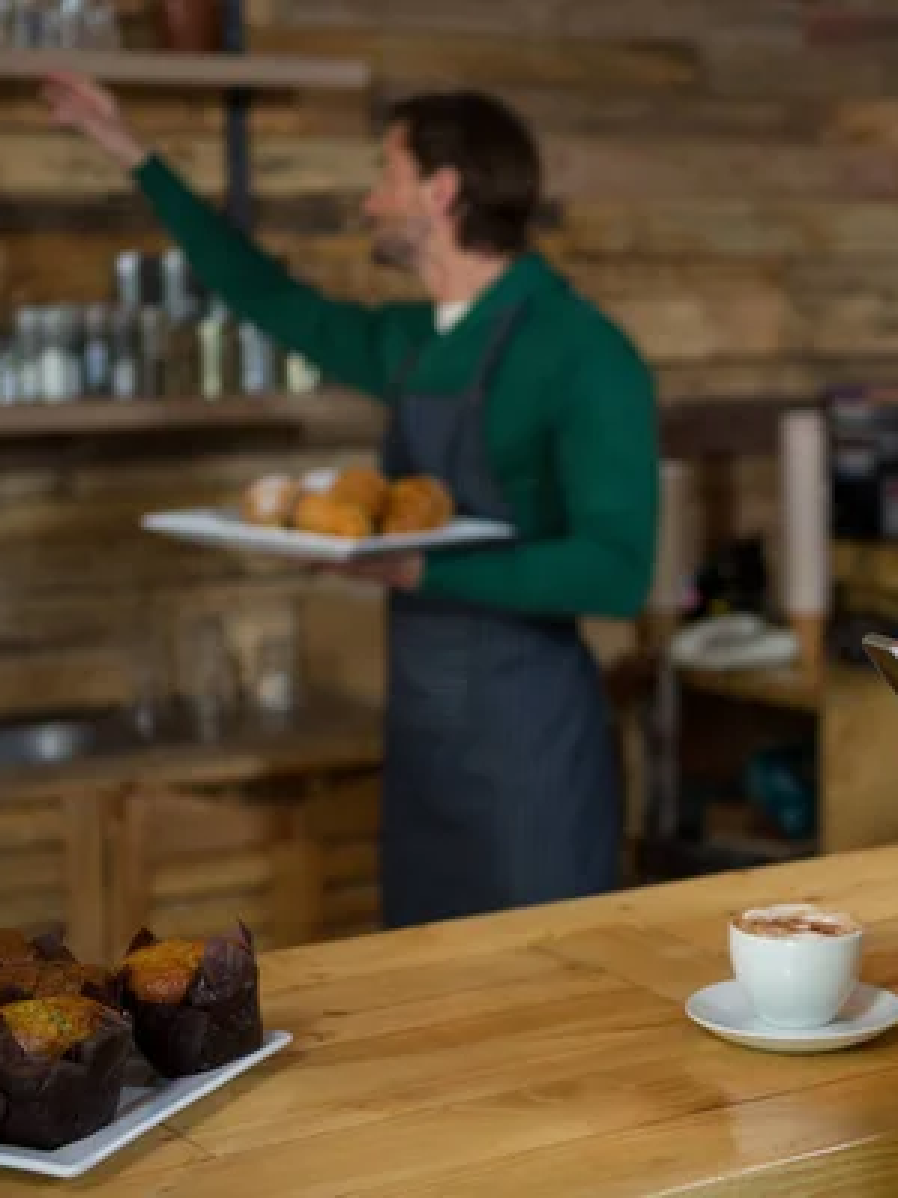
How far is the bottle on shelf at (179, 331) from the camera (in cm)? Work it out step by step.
Endpoints: (179, 248), (181, 397)
True span ≈ 25.5 cm
Span in the image = √((181 - 179)² + (397 - 248)²) = 149 px
Focal length ≈ 2450 px
Distance from the camera = focal length · true span / span in the image = 2450 · 25.5 / 149 = 419.3 cm
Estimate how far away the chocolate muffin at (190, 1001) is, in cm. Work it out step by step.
Endpoints: (188, 937), (188, 1076)
True span ≈ 10.3 cm
Span in the image = 1076 - 937 = 139 px
Distance from the camera = focal length · true span / span in the image = 2450 · 10.3 / 139 = 181.5 cm
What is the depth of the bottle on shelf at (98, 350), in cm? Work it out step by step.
Endpoints: (96, 303), (96, 398)
True span ≈ 15.9 cm
Span in the image = 398 - 303 = 95 px
Distance from the camera = focal length · true span / span in the image = 2450 · 15.9 / 95 = 410.1 cm
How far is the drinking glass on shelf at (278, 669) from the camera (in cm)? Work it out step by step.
Endpoints: (275, 634), (275, 714)
True span ≈ 14.7 cm
Span in the image = 714 - 634 = 80 px
Distance from the camera = focal length · true span / span in the image = 2450 · 14.7 / 80 = 450.2 cm
